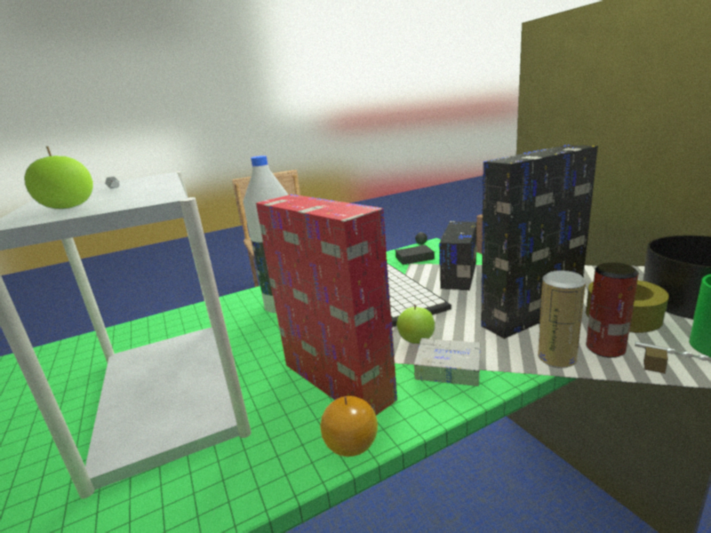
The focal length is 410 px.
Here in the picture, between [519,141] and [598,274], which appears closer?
[598,274]

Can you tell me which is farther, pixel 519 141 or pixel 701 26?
pixel 519 141

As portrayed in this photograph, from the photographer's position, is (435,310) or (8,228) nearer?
(8,228)

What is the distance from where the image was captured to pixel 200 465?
0.495 m

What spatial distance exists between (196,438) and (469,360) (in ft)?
1.239

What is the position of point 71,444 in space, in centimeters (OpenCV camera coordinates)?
(-30.7, 19.3, 44.7)

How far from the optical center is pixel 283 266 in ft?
1.879

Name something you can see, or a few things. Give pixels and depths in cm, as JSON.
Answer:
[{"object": "box", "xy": [458, 255], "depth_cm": 84.3}, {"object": "can", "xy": [561, 318], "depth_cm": 56.6}]

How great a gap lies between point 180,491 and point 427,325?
15.95 inches

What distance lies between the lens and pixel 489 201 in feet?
2.075

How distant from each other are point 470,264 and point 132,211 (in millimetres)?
636

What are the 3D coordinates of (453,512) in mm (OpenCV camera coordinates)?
(305, 762, 1281)

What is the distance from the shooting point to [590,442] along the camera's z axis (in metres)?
1.298

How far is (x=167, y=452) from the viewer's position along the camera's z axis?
0.500m

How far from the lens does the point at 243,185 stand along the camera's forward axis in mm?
2616

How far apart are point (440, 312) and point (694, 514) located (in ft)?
3.077

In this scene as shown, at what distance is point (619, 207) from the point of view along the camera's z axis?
1.034 m

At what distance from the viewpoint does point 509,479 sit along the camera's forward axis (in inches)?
53.95
